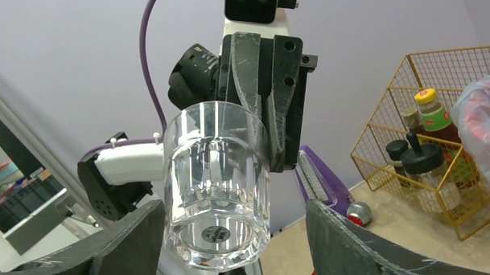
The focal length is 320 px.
the plastic bag at pixel (471,110) left/right from fingers (inches; positive means left): -12.1
the plastic bag at pixel (471,110) approach depth from fingertips (inches): 9.4
